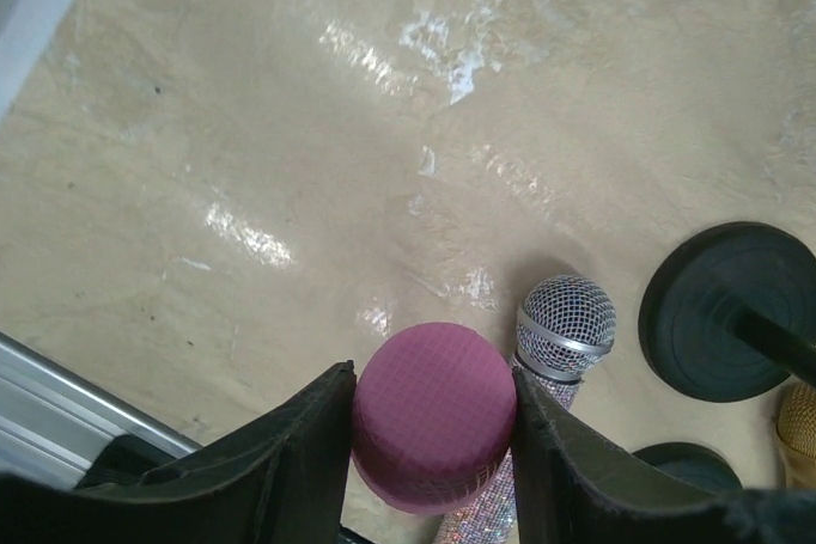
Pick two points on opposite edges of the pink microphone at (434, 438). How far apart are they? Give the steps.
Actual size ≈ 4.8 cm
Endpoints: (434, 323), (434, 513)
Apparent size = 513 - 323 = 190 px
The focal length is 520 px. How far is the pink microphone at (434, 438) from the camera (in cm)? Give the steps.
Distance from the camera = focal length · actual size / apparent size = 520 · 4.8 / 190 = 13.1 cm
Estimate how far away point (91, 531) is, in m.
0.043
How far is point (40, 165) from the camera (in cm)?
24.7
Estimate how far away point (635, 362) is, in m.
0.312
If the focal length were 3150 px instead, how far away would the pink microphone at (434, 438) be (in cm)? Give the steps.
Distance from the camera = focal length · actual size / apparent size = 3150 · 4.8 / 190 = 79.6 cm
